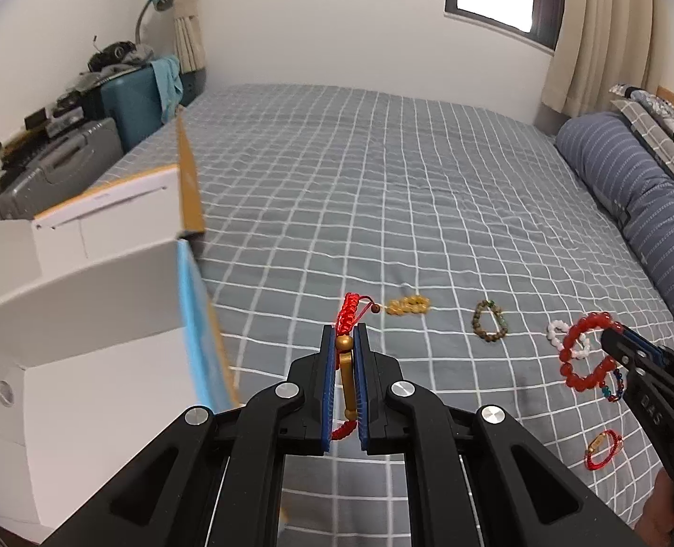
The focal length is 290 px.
Depth reading at pixel (405, 148) (inches)? Somewhere near 27.8 in.
What depth would a depth sensor at the camera report for pixel (563, 355) (inches)? Close to 7.6 in.
Check which of pixel (212, 293) and pixel (145, 267) is farther from the camera. Pixel (212, 293) sits farther back.
Taking depth into account, what's the distance between pixel (320, 387) and pixel (145, 267) (inches)? They're about 8.4 in apart.
Depth reading at pixel (482, 275) (inches)? I'd say 15.2 in.
Next: pixel (320, 387) or pixel (252, 200), which is closer to the camera? I'd say pixel (320, 387).
how far is pixel (405, 148) from pixel (212, 293) in real life
(Unit: inches) I'd say 24.2 in.
